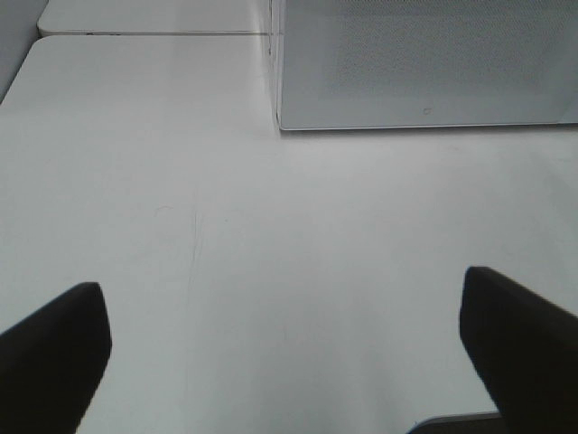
The depth of the surface at column 237, row 235 is 44 cm.
The depth of the surface at column 238, row 267 is 41 cm.
The depth of the surface at column 410, row 68 is 47 cm.
The depth of the surface at column 565, row 104 is 53 cm.
The depth of the surface at column 327, row 84 is 48 cm.
The depth of the surface at column 549, row 242 is 44 cm.
